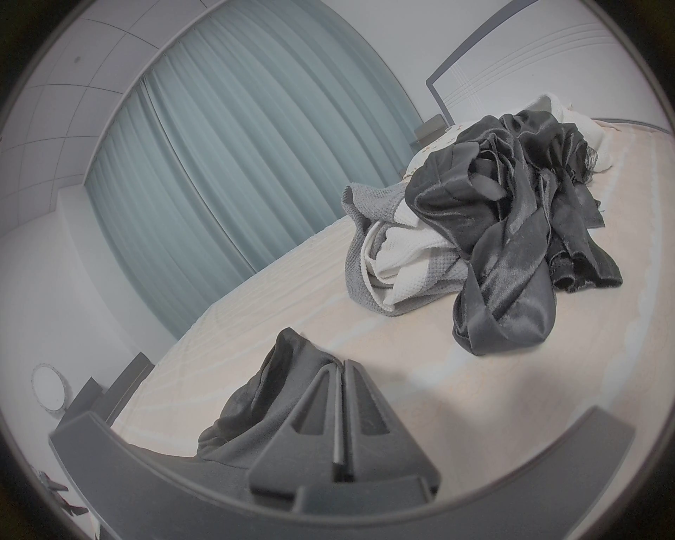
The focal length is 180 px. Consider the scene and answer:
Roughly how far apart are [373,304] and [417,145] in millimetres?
1456

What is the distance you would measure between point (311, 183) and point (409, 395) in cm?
133.2

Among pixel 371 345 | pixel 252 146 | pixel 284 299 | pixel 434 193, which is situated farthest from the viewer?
pixel 252 146

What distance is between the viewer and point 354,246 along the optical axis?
0.201 meters

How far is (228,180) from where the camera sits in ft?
3.822

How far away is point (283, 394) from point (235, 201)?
146.3 cm

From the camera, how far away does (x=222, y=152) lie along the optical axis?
1.077m

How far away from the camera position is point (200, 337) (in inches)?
21.30

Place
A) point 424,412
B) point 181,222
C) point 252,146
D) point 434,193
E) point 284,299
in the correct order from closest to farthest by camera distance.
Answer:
point 424,412
point 434,193
point 284,299
point 252,146
point 181,222

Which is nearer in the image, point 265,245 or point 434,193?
point 434,193

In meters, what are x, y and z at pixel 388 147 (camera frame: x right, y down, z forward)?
(0.375, -0.908, 1.160)

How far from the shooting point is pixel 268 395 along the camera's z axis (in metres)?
0.135

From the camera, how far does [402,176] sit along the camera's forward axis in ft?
4.011

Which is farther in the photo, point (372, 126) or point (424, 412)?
point (372, 126)

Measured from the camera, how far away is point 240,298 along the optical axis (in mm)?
686

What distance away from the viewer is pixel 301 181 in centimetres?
120.0

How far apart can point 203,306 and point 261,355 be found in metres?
1.869

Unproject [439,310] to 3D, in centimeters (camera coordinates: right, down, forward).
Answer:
(8.0, 3.1, 13.1)

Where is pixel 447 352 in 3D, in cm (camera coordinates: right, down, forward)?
(7.0, 5.2, 9.9)

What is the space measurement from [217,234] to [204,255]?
24.9 centimetres

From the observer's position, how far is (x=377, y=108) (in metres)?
1.032

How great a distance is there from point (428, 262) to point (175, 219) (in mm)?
1907

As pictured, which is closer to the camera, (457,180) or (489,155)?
(457,180)
